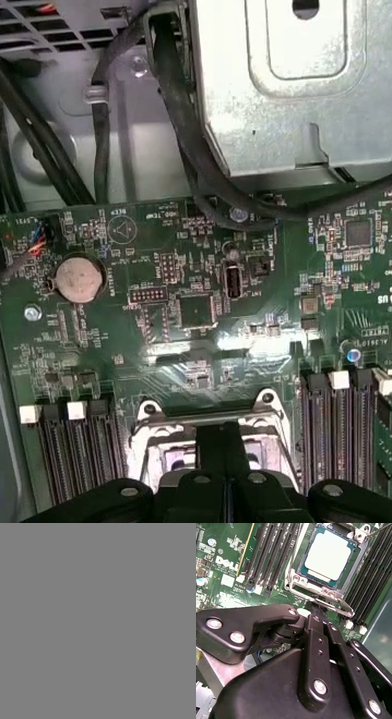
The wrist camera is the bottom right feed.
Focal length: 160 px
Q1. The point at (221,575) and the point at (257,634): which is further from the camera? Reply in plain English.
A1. The point at (221,575) is the more distant one.

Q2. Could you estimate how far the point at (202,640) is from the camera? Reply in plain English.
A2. 68 millimeters.

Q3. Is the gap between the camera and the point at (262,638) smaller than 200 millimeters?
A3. yes

